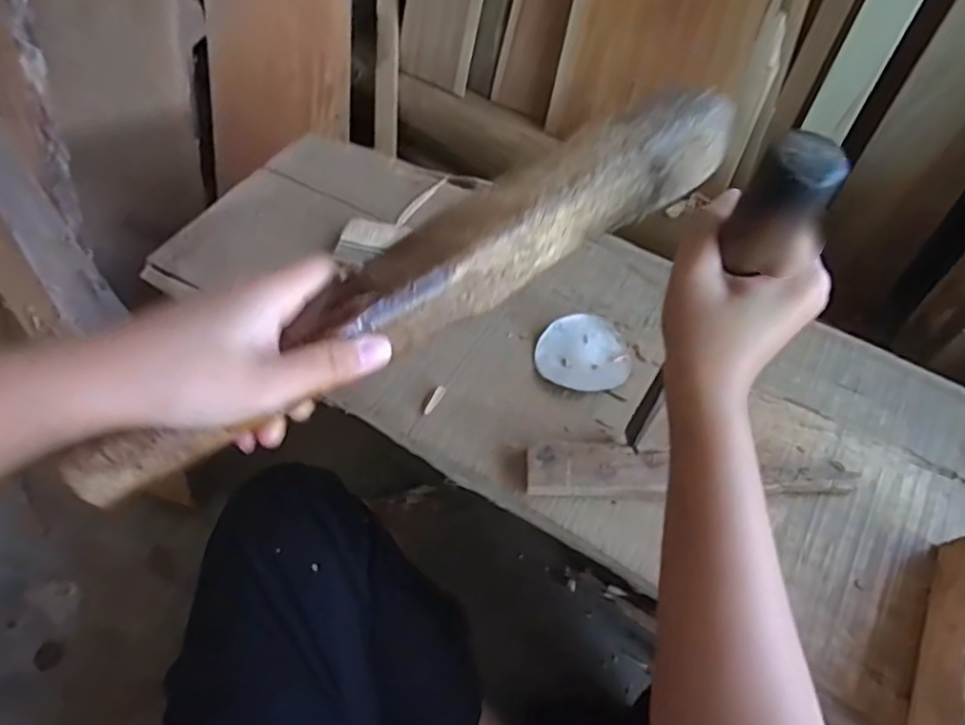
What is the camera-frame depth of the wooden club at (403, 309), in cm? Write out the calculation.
Opposite edges: (73, 488), (732, 105)
Actual size parallel to the image plane ≈ 39.1 cm
Size in the image = sqrt((732 - 73)^2 + (488 - 105)^2) = 762 px
Focal length ≈ 640 px
Distance from the camera = focal length * actual size / size in the image = 640 * 39.1 / 762 = 32.8 cm
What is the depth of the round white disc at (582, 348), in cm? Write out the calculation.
Opposite edges: (533, 358), (631, 359)
Actual size parallel to the image plane ≈ 8.9 cm
Size in the image = sqrt((631 - 533)^2 + (359 - 358)^2) = 98 px
Distance from the camera = focal length * actual size / size in the image = 640 * 8.9 / 98 = 58.1 cm
